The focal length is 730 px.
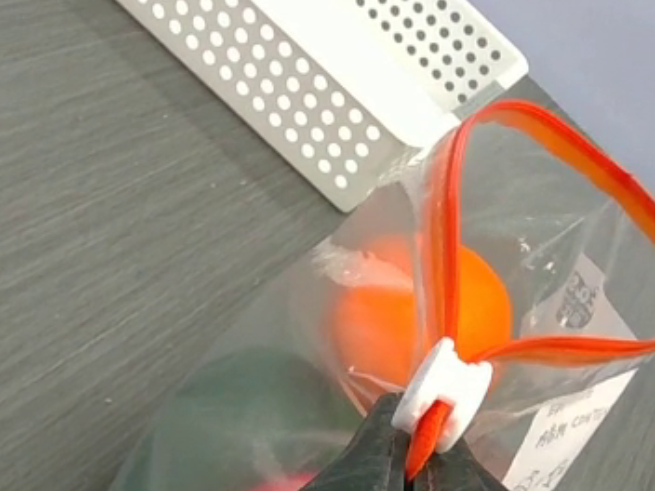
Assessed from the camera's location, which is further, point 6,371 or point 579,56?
point 579,56

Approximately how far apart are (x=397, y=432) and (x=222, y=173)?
0.373m

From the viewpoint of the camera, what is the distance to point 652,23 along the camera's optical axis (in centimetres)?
73.5

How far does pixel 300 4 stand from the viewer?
627mm

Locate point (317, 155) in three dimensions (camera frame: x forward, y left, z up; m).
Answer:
(0.488, 0.005, 0.058)

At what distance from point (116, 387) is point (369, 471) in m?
0.279

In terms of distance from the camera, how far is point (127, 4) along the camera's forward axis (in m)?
0.523

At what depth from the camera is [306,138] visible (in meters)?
0.486

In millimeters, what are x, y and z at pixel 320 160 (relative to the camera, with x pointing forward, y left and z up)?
(488, 3, 54)

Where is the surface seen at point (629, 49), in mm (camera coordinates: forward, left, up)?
(756, -317, 206)

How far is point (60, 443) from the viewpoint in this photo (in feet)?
1.075

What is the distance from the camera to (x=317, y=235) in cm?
48.0

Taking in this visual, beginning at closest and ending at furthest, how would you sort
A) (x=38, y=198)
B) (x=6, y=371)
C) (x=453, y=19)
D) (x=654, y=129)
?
(x=6, y=371) < (x=38, y=198) < (x=453, y=19) < (x=654, y=129)

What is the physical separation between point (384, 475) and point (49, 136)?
38.2 centimetres

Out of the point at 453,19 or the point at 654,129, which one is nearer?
the point at 453,19

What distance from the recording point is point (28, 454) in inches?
12.55

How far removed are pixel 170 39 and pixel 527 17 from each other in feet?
1.477

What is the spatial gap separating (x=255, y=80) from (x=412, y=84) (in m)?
0.188

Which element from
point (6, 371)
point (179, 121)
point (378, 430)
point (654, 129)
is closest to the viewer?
point (378, 430)

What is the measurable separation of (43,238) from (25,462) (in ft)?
0.396

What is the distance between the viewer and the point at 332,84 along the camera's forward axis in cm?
45.3

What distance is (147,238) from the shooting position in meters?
0.419
